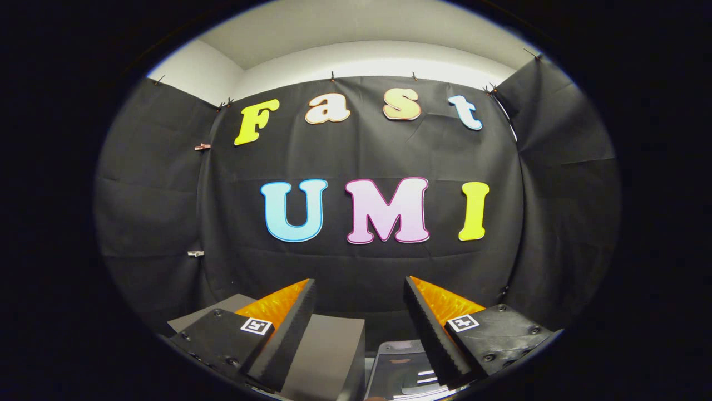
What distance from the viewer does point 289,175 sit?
2.366 feet

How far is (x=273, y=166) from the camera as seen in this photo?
72.8 cm

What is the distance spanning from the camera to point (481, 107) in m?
0.687

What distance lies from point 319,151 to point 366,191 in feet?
0.919

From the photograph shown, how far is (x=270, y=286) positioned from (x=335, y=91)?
117.0cm

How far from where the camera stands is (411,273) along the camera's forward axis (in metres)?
0.677

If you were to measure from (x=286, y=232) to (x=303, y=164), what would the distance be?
0.343 meters

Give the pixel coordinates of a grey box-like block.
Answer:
(327, 351)

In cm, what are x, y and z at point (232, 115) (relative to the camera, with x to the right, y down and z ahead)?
(-81.7, -64.6, 76.7)

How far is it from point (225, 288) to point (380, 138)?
1.284 m

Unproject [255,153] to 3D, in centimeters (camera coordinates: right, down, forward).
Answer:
(-51.9, -28.0, 73.8)

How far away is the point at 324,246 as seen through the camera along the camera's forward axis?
0.702 metres

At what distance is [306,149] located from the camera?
28.41 inches

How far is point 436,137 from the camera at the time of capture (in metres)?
0.695

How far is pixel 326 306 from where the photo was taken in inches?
27.12
